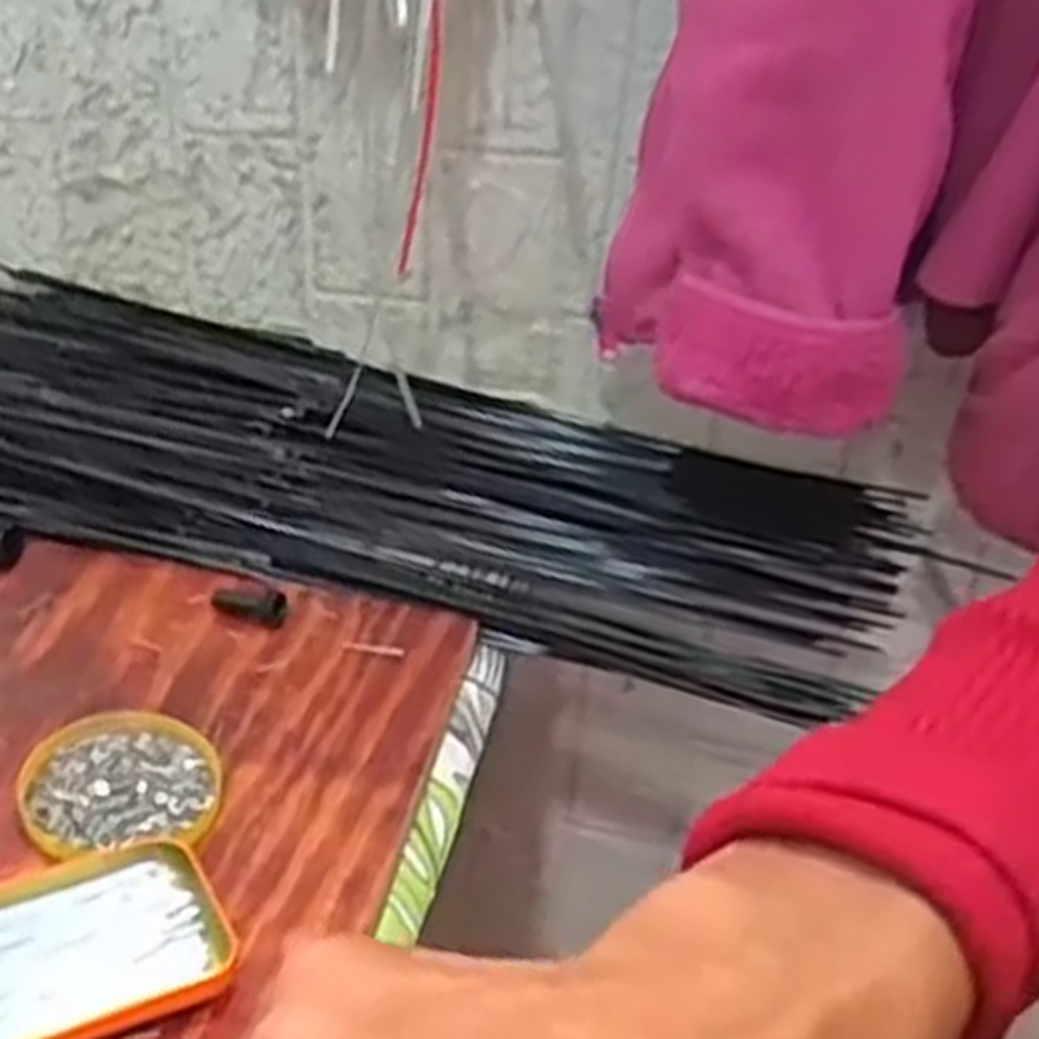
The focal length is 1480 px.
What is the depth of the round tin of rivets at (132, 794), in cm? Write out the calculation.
Endpoints: (15, 786), (222, 785)
True span ≈ 8.8 cm
Span in pixels = √((222 − 15)² + (786 − 785)²) = 207 px
Distance = focal length × true span / span in pixels = 1480 × 8.8 / 207 = 62.9 cm
